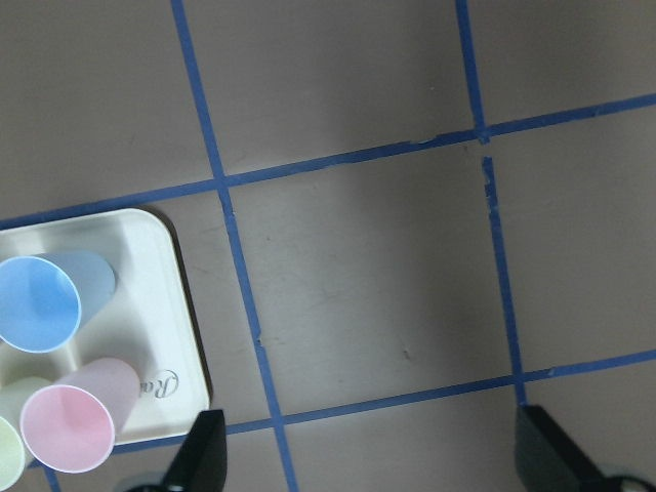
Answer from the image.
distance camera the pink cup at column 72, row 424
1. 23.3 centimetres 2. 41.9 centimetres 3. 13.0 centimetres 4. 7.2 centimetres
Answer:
2.
